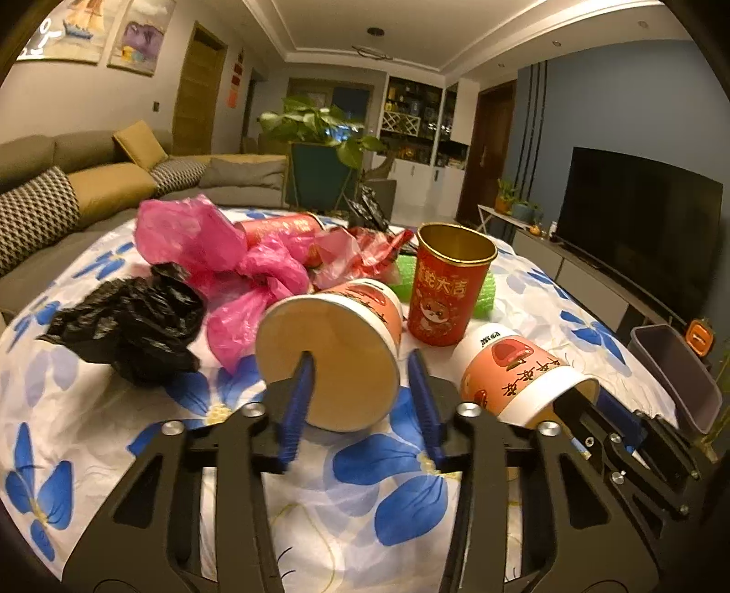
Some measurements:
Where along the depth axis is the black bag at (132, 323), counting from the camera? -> around 9 cm
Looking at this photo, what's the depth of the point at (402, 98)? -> around 408 cm
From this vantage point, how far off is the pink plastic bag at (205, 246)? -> around 19 cm
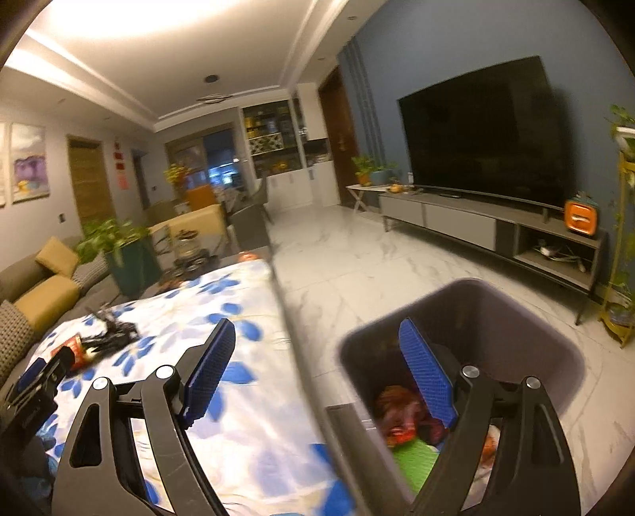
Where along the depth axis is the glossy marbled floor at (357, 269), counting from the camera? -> around 174 cm
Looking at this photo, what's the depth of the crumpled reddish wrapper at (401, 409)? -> around 30 cm
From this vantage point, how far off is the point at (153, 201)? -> around 431 cm
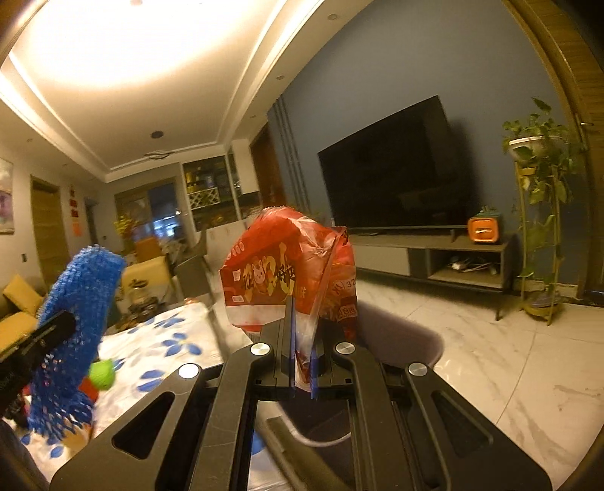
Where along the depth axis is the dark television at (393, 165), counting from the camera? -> around 153 cm
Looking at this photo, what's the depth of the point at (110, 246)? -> around 392 cm
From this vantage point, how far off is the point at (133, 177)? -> around 406 cm
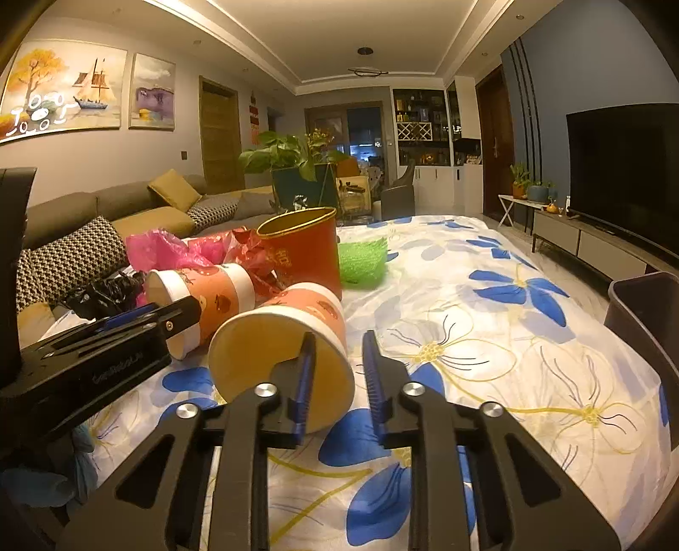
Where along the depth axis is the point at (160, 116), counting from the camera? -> around 165 cm
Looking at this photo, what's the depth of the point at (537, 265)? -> around 163 cm
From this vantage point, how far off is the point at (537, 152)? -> around 202 cm
